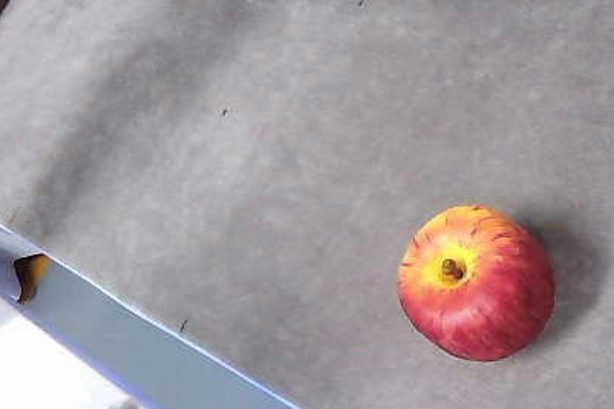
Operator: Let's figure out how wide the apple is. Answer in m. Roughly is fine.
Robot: ~0.07 meters
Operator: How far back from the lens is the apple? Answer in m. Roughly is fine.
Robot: ~0.30 meters
